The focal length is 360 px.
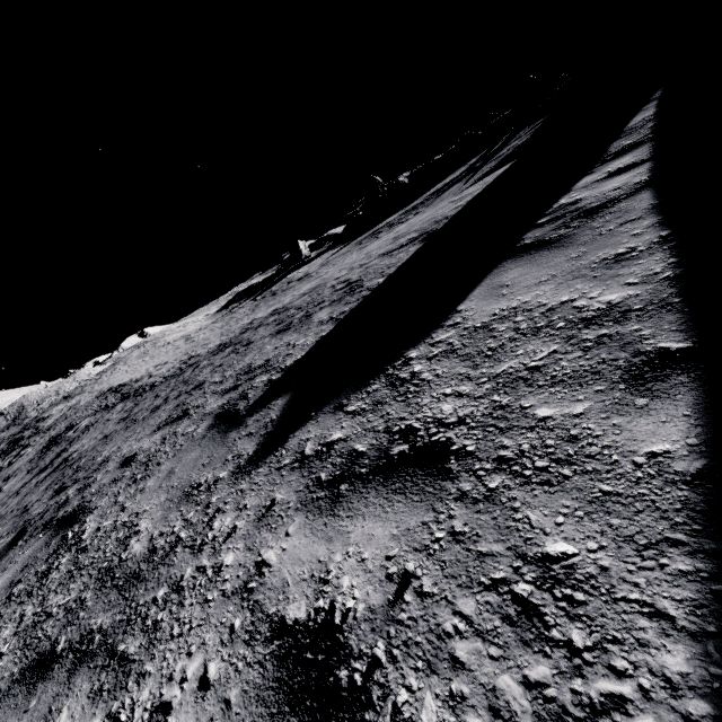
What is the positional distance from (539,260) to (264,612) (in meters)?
3.58

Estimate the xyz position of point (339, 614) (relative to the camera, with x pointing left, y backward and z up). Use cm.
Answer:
(9, -151, -106)

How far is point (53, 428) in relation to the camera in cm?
2061

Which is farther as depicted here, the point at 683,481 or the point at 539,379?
the point at 539,379

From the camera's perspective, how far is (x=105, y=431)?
11.7 m

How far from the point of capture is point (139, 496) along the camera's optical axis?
411 centimetres

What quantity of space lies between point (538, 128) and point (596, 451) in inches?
596

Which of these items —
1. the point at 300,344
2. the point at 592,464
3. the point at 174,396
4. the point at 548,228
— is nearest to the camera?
the point at 592,464

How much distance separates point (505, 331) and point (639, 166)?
3376 mm

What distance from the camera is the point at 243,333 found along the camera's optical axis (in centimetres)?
1503

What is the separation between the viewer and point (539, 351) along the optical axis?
2.28m

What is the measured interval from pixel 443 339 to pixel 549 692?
249 centimetres

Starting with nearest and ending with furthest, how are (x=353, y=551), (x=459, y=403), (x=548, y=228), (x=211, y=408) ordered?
(x=353, y=551), (x=459, y=403), (x=548, y=228), (x=211, y=408)

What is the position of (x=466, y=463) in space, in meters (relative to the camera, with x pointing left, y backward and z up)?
(-0.54, -1.83, -0.52)

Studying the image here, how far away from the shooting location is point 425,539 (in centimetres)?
158

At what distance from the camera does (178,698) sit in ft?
5.21

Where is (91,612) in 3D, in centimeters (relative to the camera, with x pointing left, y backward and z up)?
(193, -258, -180)

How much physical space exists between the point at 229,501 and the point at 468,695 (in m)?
2.25

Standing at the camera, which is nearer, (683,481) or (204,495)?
(683,481)

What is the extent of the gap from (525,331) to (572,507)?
1484mm

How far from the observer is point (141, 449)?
6.06 meters

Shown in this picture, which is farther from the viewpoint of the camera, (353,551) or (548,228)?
(548,228)

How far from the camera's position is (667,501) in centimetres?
120
